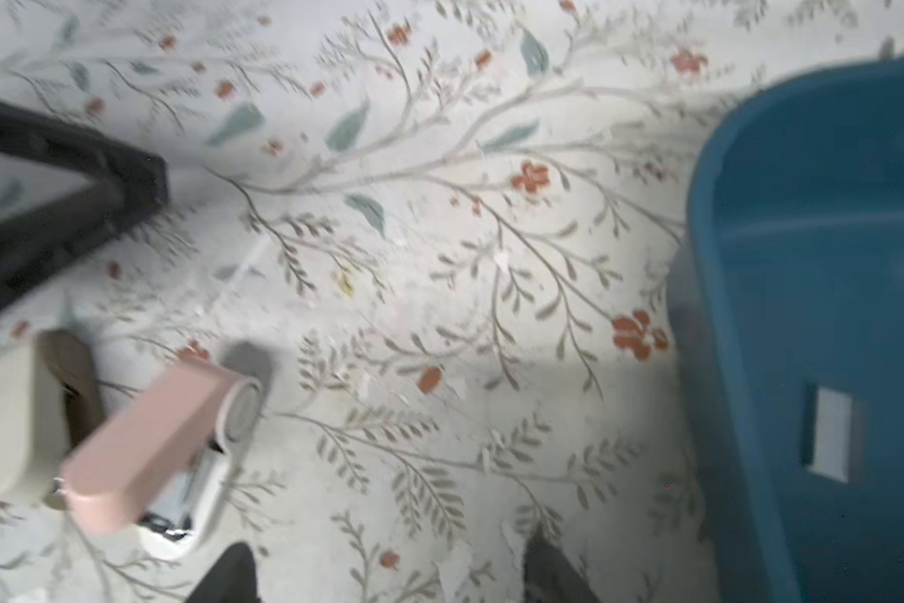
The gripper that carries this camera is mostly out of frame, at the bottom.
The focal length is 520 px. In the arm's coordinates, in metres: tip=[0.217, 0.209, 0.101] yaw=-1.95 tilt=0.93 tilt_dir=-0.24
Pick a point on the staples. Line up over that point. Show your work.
Staples: pixel (830, 429)
Spot straight below the gripper: (436, 559)
Error right in the picture ≈ 0.129 m
Error up in the picture ≈ 0.034 m
Picture right, in the arm's axes = (cos(yaw), sin(yaw)) = (cos(-1.95), sin(-1.95)) = (-0.370, -0.929)
Picture up, in the arm's axes = (-sin(yaw), cos(yaw)) = (0.929, -0.370)
Move = error right × picture right + error up × picture up = 0.129 × (-0.370, -0.929) + 0.034 × (0.929, -0.370) = (-0.016, -0.132) m
New position = tip + move = (0.217, 0.209) + (-0.016, -0.132) = (0.201, 0.077) m
Distance to move = √((-0.016)² + (-0.132)²) = 0.133 m
Lined up before the move (within 0.02 m)? 0.133 ≥ 0.02, so no
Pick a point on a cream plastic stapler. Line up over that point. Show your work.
Cream plastic stapler: pixel (27, 419)
Spot straight below the gripper: (436, 559)
Error right in the picture ≈ -0.139 m
Error up in the picture ≈ 0.043 m
Picture right, in the arm's axes = (cos(yaw), sin(yaw)) = (cos(-1.95), sin(-1.95)) = (-0.370, -0.929)
Picture up, in the arm's axes = (-sin(yaw), cos(yaw)) = (0.929, -0.370)
Move = error right × picture right + error up × picture up = -0.139 × (-0.370, -0.929) + 0.043 × (0.929, -0.370) = (0.091, 0.113) m
New position = tip + move = (0.217, 0.209) + (0.091, 0.113) = (0.308, 0.322) m
Distance to move = √(0.091² + 0.113²) = 0.145 m
Lined up before the move (within 0.02 m)? 0.145 ≥ 0.02, so no
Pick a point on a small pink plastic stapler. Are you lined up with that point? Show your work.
Small pink plastic stapler: pixel (154, 445)
Spot straight below the gripper: (436, 559)
Error right in the picture ≈ -0.081 m
Error up in the picture ≈ 0.031 m
Picture right, in the arm's axes = (cos(yaw), sin(yaw)) = (cos(-1.95), sin(-1.95)) = (-0.370, -0.929)
Picture up, in the arm's axes = (-sin(yaw), cos(yaw)) = (0.929, -0.370)
Move = error right × picture right + error up × picture up = -0.081 × (-0.370, -0.929) + 0.031 × (0.929, -0.370) = (0.059, 0.064) m
New position = tip + move = (0.217, 0.209) + (0.059, 0.064) = (0.276, 0.273) m
Distance to move = √(0.059² + 0.064²) = 0.087 m
Lined up (within 0.02 m)? 0.087 ≥ 0.02, so no
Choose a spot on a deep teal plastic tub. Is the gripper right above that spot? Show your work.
Deep teal plastic tub: pixel (876, 166)
Spot straight below the gripper: (436, 559)
Error right in the picture ≈ 0.155 m
Error up in the picture ≈ 0.108 m
Picture right, in the arm's axes = (cos(yaw), sin(yaw)) = (cos(-1.95), sin(-1.95)) = (-0.370, -0.929)
Picture up, in the arm's axes = (-sin(yaw), cos(yaw)) = (0.929, -0.370)
Move = error right × picture right + error up × picture up = 0.155 × (-0.370, -0.929) + 0.108 × (0.929, -0.370) = (0.043, -0.184) m
New position = tip + move = (0.217, 0.209) + (0.043, -0.184) = (0.260, 0.025) m
Distance to move = √(0.043² + (-0.184)²) = 0.189 m
Lined up (within 0.02 m)? 0.189 ≥ 0.02, so no
